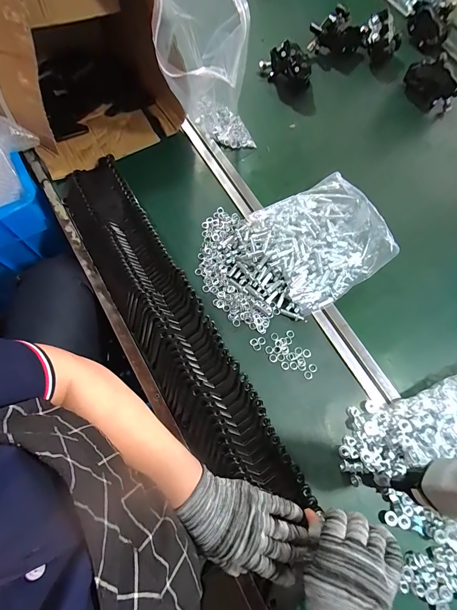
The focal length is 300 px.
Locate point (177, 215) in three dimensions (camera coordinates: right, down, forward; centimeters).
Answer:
(-9.3, -16.0, 55.6)

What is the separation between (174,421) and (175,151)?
50.3 cm

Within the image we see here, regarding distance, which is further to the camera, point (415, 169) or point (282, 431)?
point (415, 169)

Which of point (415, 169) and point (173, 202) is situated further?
point (415, 169)

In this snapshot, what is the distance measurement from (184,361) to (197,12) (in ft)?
1.59

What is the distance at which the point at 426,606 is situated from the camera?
0.37 metres

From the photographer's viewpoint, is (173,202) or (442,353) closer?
(442,353)

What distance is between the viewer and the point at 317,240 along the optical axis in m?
0.52

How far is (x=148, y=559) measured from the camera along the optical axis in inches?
8.52

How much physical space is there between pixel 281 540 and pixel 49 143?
0.69 metres

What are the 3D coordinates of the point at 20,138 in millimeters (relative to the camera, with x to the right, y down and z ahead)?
(-362, -287, 525)

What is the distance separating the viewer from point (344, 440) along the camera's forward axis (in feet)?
1.41

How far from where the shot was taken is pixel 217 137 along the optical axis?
609 mm

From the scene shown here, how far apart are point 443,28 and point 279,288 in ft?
2.51

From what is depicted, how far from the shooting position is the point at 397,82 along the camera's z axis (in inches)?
29.12

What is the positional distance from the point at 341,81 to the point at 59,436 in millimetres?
880

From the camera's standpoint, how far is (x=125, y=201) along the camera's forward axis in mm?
501

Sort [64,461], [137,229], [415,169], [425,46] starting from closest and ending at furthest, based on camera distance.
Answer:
[64,461], [137,229], [415,169], [425,46]

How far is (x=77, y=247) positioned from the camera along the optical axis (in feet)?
1.66

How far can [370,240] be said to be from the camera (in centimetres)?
50.8

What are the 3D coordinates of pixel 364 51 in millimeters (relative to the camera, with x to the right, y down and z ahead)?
(313, -585, 752)

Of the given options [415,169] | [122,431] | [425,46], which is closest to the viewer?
[122,431]

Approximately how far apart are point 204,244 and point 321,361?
0.889ft
